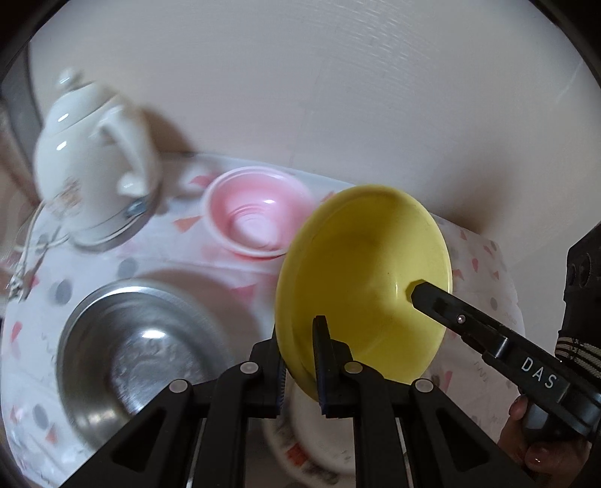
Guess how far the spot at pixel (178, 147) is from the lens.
About 28.0 cm.
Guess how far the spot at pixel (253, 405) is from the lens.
About 6.7 cm.
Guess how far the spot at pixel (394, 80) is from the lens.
About 19.8 cm.
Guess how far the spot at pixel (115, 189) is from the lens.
About 16.1 cm.
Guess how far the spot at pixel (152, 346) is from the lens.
About 17.7 cm.
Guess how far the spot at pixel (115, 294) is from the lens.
About 14.5 cm.
